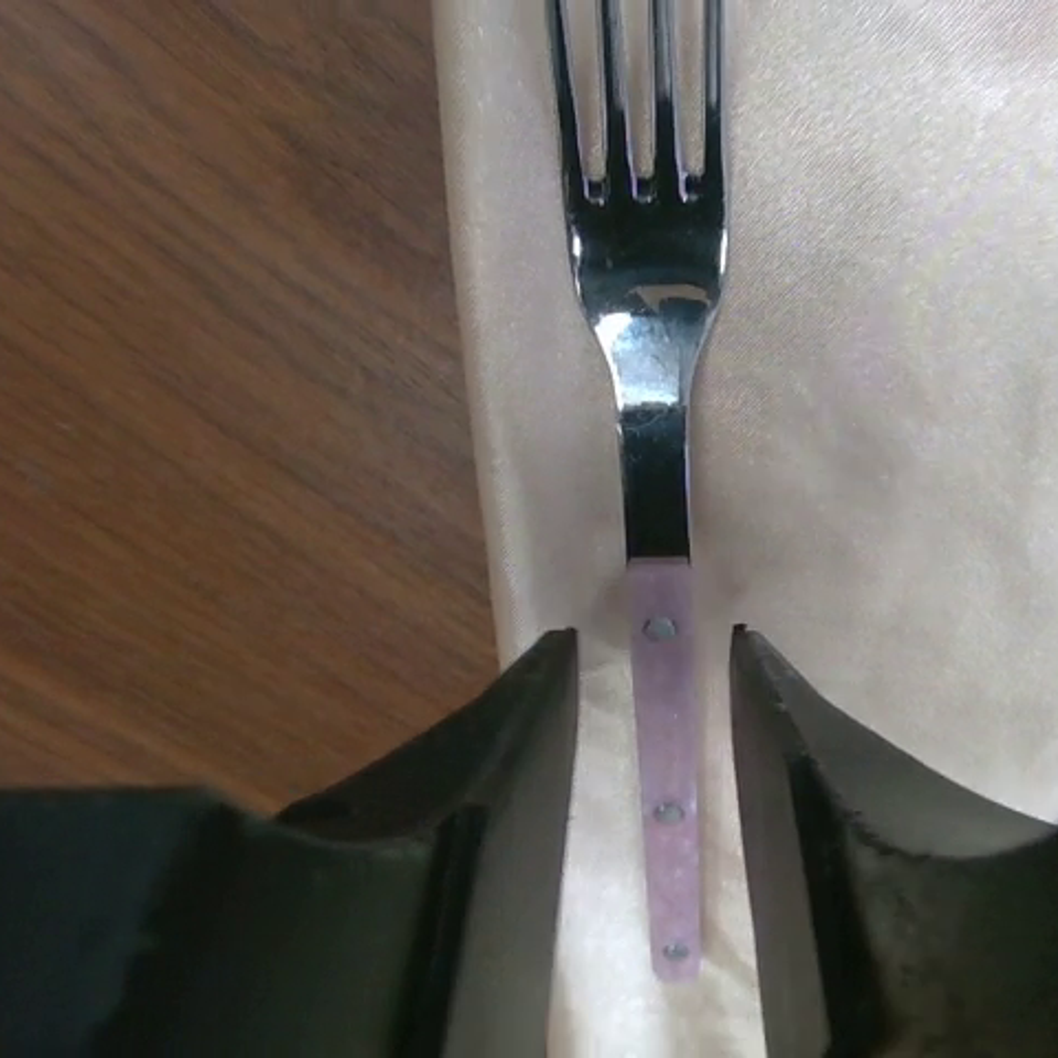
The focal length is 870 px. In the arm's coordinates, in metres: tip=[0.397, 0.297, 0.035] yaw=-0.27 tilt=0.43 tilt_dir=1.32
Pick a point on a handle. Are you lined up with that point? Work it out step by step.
Handle: pixel (664, 816)
Spot straight below the gripper: (652, 616)
Error right in the picture ≈ 0.002 m
Error up in the picture ≈ -0.049 m
Picture right, in the arm's axes = (cos(yaw), sin(yaw)) = (cos(-0.27), sin(-0.27)) = (0.964, -0.267)
Picture up, in the arm's axes = (-sin(yaw), cos(yaw)) = (0.267, 0.964)
Move = error right · picture right + error up · picture up = 0.002 · (0.964, -0.267) + (-0.049) · (0.267, 0.964) = (-0.011, -0.048) m
New position = tip + move = (0.397, 0.297) + (-0.011, -0.048) = (0.386, 0.249) m
Distance to move = √((-0.011)² + (-0.048)²) = 0.049 m
Lined up (within 0.02 m)? 0.049 ≥ 0.02, so no
